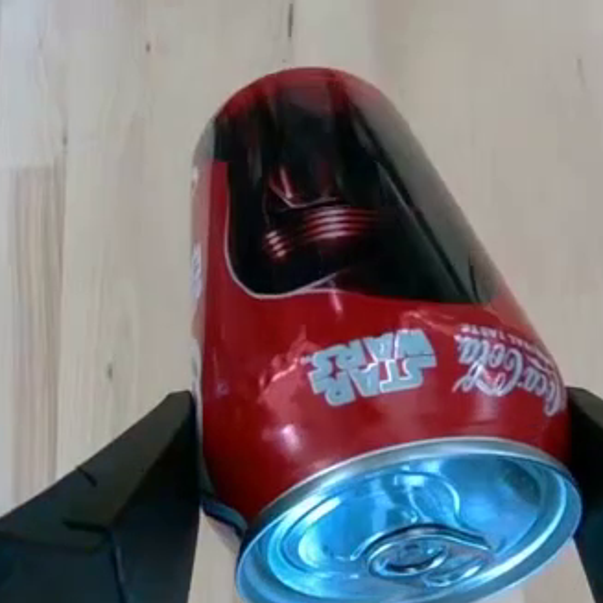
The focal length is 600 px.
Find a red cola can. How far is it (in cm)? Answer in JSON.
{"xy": [391, 489], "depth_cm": 7.9}
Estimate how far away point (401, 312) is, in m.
0.085
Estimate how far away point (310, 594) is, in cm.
9.3
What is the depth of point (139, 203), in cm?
34.5
